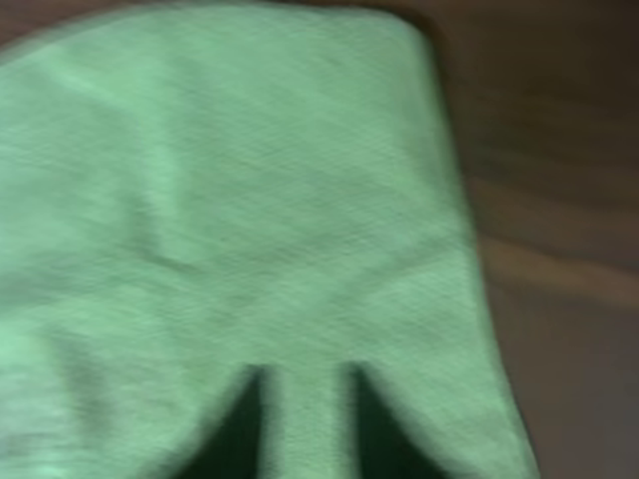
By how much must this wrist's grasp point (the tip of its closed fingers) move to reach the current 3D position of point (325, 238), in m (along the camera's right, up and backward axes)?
(0.007, 0.035, -0.106)

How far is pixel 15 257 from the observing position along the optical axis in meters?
0.216

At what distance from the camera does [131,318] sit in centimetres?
21.3

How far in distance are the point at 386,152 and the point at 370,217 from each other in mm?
30

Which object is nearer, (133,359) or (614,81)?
(614,81)

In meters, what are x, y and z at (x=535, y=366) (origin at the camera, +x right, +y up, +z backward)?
(0.098, -0.058, -0.199)

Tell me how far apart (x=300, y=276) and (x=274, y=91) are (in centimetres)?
8.6

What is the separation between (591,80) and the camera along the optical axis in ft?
0.604

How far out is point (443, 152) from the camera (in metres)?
0.192

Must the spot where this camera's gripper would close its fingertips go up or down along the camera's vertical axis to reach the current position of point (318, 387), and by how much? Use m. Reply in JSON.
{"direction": "down", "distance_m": 0.037}

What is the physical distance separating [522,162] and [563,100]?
0.100 ft

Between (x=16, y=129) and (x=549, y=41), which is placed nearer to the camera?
(x=549, y=41)

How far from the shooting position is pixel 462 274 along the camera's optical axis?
7.76 inches

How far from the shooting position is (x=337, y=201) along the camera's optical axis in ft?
0.652

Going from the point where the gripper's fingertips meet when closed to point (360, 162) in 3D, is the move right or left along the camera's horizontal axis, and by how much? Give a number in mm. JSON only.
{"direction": "right", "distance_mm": 22}

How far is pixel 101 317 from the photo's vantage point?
0.215m

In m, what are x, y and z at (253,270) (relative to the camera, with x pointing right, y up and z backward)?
(-0.032, -0.015, -0.205)

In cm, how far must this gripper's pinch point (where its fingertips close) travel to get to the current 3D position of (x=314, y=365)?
11.6

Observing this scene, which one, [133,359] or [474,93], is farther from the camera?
[133,359]

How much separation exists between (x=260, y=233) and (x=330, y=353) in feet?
0.217

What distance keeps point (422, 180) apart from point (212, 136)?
3.89 inches

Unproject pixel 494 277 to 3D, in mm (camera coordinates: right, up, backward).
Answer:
(78, -17, -196)

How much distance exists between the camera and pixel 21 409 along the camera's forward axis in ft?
0.737

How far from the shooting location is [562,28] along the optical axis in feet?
0.600

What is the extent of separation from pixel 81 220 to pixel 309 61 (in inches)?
5.32
